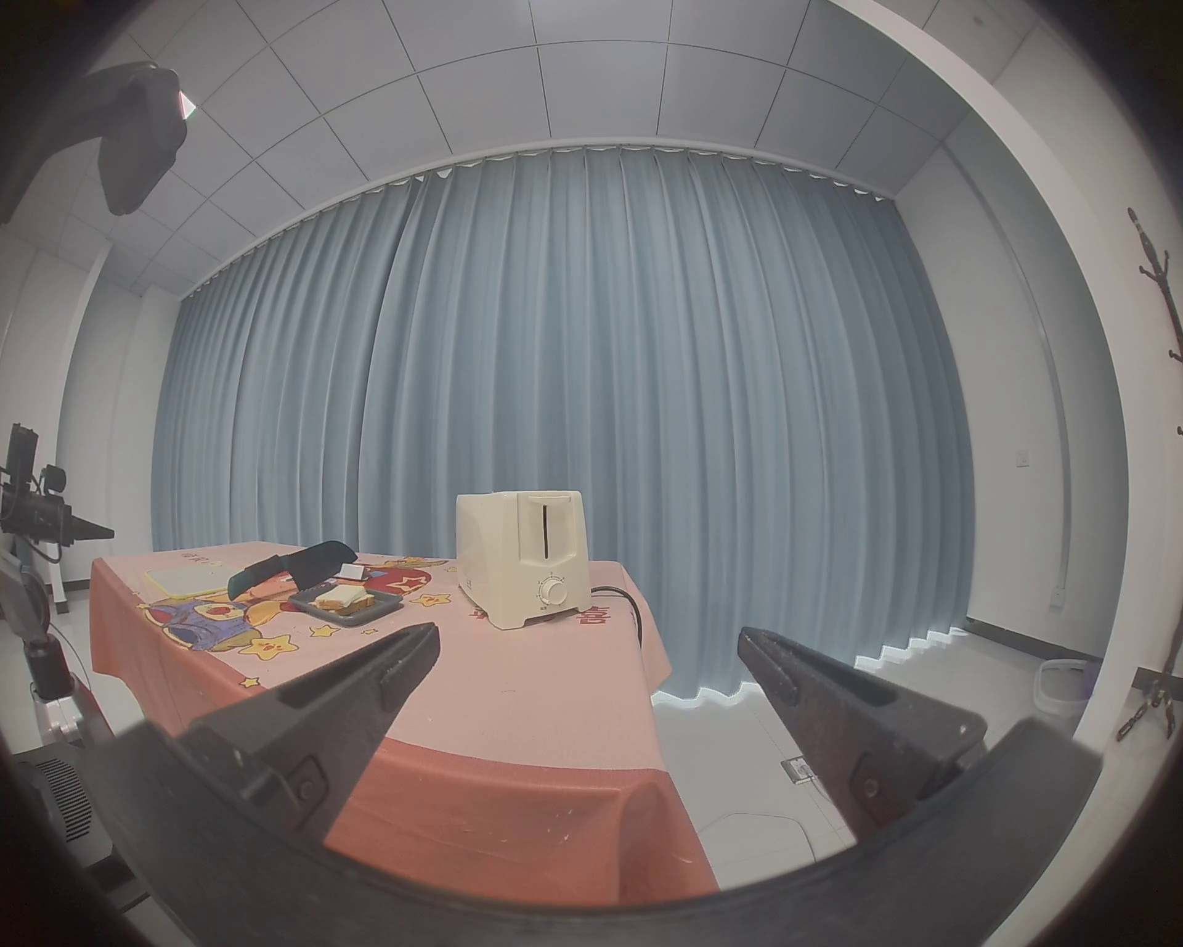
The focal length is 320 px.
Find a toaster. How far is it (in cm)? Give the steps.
Position in the image: (523, 559)
Edges: (519, 491), (527, 621)
Apparent span = sqrt((527 - 519)**2 + (621 - 491)**2) = 130 px
Physical span ~ 15.4 cm
Distance = focal length * physical span / apparent span = 320 * 15.4 / 130 = 37.9 cm
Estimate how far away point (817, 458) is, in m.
1.21
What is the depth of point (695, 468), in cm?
123.9
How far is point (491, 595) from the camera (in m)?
0.36
